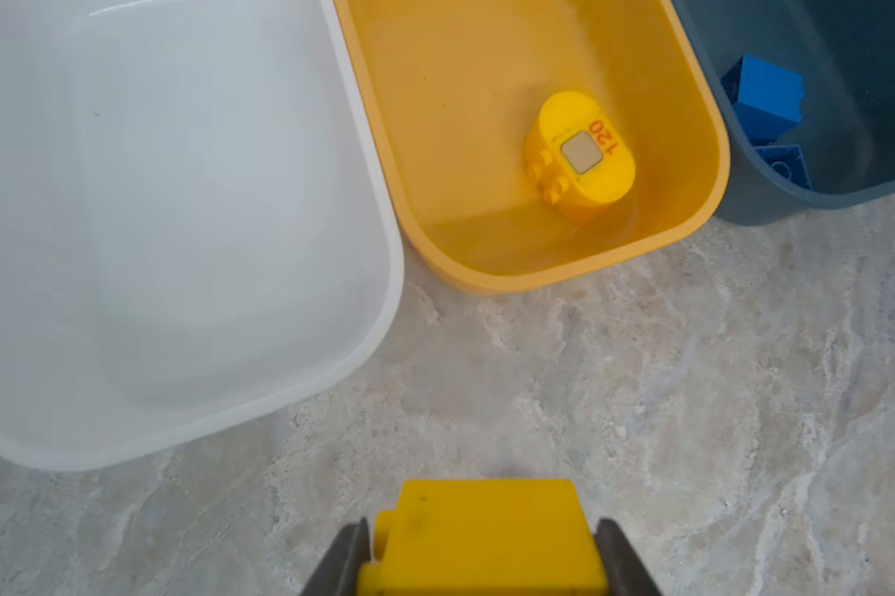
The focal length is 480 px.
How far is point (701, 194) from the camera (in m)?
0.23
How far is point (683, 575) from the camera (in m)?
0.24
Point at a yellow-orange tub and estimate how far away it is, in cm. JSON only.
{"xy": [504, 2], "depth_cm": 30.8}
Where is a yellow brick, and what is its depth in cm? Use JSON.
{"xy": [484, 579], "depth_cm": 8.1}
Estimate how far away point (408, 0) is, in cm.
29.8
